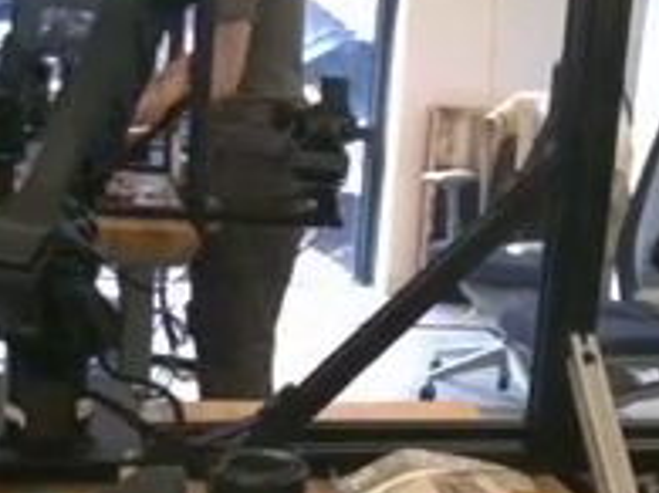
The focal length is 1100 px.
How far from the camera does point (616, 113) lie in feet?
2.488

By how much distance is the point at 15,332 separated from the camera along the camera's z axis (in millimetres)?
701

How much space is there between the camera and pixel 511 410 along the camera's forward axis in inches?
34.82

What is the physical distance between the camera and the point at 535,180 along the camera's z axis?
76.9cm

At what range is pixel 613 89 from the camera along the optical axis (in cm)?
75.6

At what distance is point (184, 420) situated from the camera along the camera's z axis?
0.785m

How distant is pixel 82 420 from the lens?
0.731 meters

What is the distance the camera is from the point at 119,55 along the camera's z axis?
75.0 centimetres

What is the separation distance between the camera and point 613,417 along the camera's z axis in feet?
2.443
